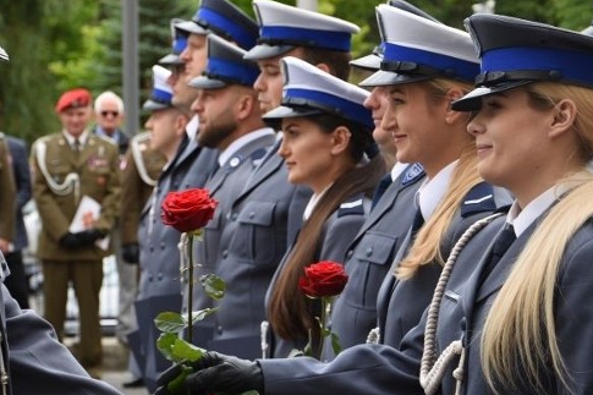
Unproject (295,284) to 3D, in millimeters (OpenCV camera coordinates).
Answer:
(-4, 273, 8792)

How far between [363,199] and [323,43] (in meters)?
1.85

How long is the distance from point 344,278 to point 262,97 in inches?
152

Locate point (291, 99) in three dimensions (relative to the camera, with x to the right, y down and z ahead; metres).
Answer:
(-0.02, -0.33, 9.52)

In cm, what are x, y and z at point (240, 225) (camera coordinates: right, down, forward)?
(-22, 11, 1072)

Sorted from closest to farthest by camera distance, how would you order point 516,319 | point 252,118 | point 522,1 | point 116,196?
point 516,319
point 252,118
point 116,196
point 522,1

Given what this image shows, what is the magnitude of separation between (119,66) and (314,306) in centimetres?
4848

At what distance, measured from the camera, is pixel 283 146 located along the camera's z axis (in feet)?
31.6

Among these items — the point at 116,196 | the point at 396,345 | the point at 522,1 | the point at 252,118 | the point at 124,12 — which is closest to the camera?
the point at 396,345

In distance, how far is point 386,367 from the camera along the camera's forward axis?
671cm

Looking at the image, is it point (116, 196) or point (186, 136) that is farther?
point (116, 196)

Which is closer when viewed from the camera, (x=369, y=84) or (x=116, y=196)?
(x=369, y=84)

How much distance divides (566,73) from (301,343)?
276 centimetres

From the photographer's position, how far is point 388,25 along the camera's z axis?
7935mm

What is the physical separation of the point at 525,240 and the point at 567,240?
0.30 metres

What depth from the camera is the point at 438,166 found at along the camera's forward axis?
308 inches

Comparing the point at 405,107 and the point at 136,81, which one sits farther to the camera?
the point at 136,81

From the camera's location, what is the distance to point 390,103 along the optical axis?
8006 mm

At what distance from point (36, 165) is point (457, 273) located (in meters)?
15.3

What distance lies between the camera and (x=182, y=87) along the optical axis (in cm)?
1371

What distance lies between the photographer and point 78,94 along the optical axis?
21.8 meters

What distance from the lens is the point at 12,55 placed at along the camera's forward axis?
44.7 meters

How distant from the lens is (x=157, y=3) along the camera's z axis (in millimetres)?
54766
